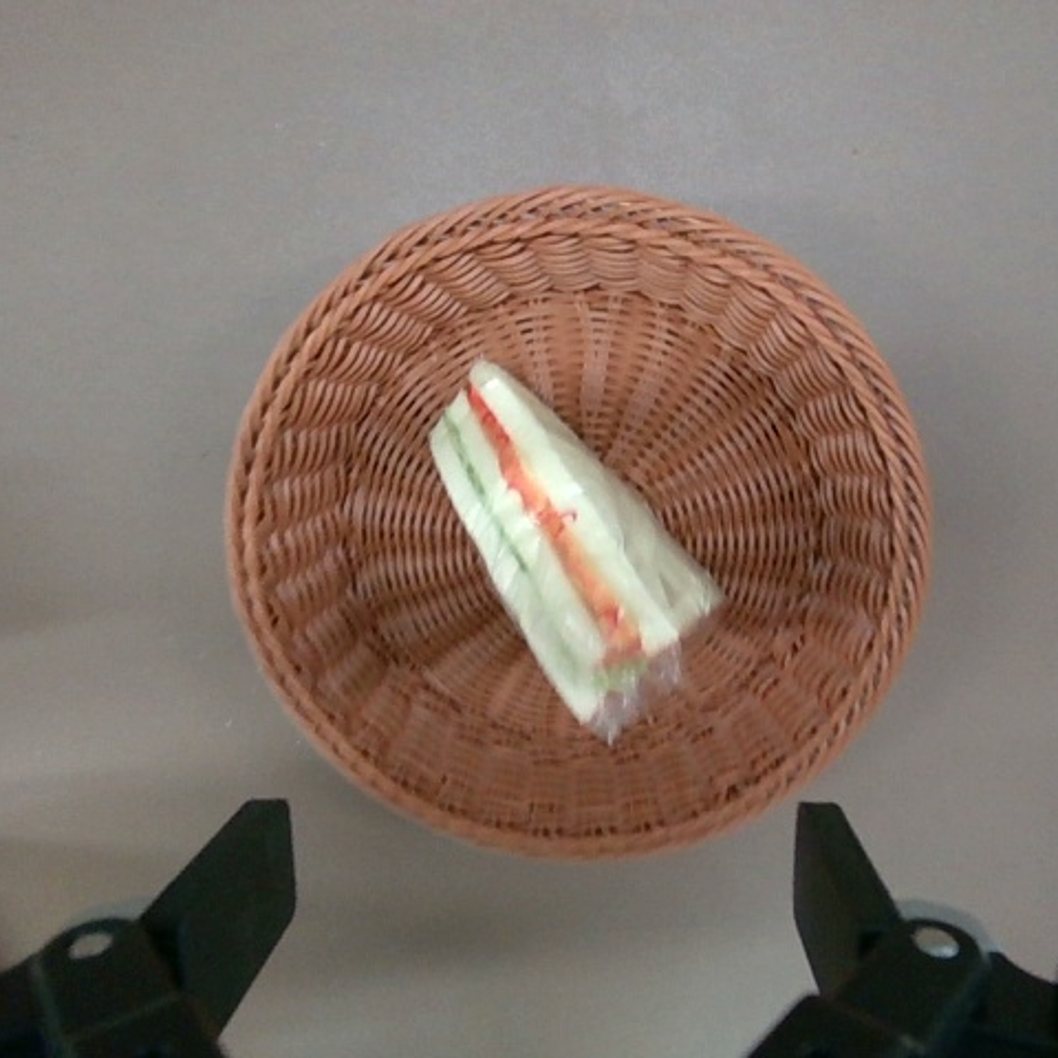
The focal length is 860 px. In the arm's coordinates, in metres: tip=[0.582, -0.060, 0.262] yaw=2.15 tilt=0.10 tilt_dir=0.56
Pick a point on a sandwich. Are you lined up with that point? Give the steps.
Sandwich: pixel (567, 554)
Spot straight below the gripper: (577, 582)
Offset right in the picture ≈ -0.004 m
Offset up in the picture ≈ 0.007 m
Picture right, in the arm's axes = (cos(yaw), sin(yaw)) = (cos(2.15), sin(2.15)) = (-0.547, 0.837)
Picture up, in the arm's axes = (-sin(yaw), cos(yaw)) = (-0.837, -0.547)
Move = offset right × picture right + offset up × picture up = -0.004 × (-0.547, 0.837) + 0.007 × (-0.837, -0.547) = (-0.004, -0.007) m
Target = tip + move = (0.582, -0.060) + (-0.004, -0.007) = (0.578, -0.067) m
Length of the move = √((-0.004)² + (-0.007)²) = 0.008 m
Lined up (within 0.02 m)? 0.008 < 0.02, so yes
